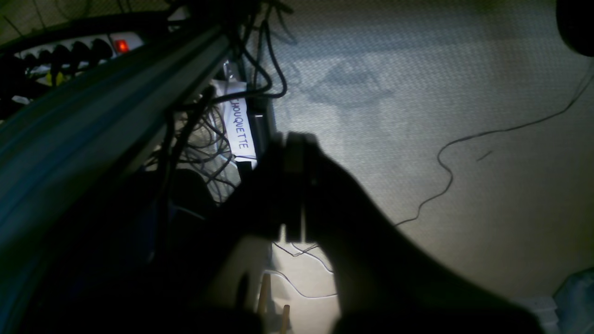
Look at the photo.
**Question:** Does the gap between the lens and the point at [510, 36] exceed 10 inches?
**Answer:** Yes

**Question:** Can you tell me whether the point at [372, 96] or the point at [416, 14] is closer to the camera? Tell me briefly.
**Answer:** The closer one is the point at [416, 14].

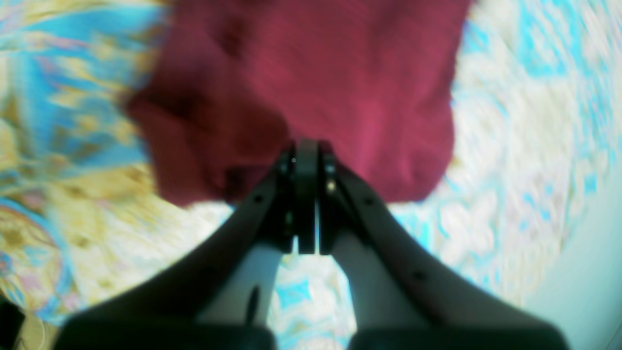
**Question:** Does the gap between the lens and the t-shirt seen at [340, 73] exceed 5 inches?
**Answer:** Yes

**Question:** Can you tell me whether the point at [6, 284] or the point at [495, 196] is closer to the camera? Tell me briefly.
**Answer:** The closer one is the point at [6, 284].

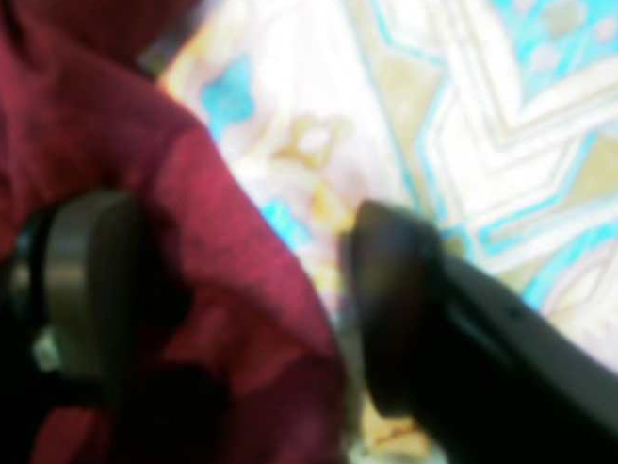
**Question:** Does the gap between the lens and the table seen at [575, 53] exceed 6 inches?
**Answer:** No

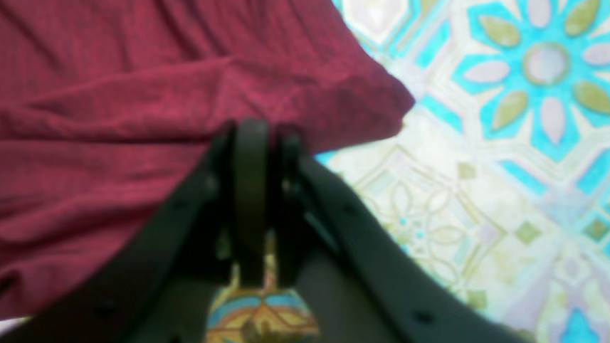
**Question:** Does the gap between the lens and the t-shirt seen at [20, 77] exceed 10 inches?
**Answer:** No

